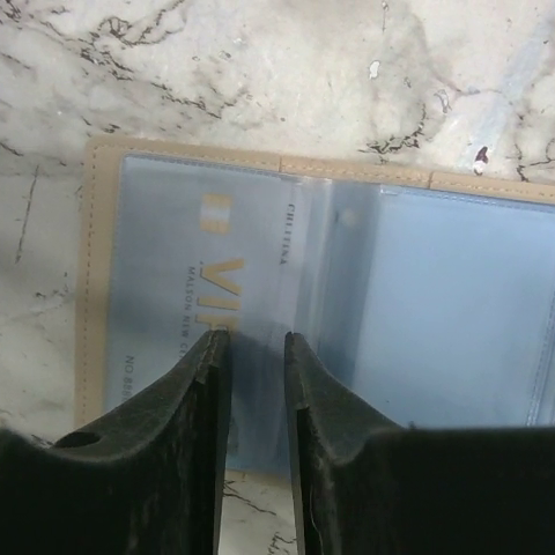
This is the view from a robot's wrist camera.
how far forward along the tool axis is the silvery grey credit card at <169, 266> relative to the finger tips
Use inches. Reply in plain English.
The fingertips would draw even with the silvery grey credit card at <169, 266> after a forward move of 0.9 in.

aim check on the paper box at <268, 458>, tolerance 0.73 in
I can't tell, because I don't see any paper box.

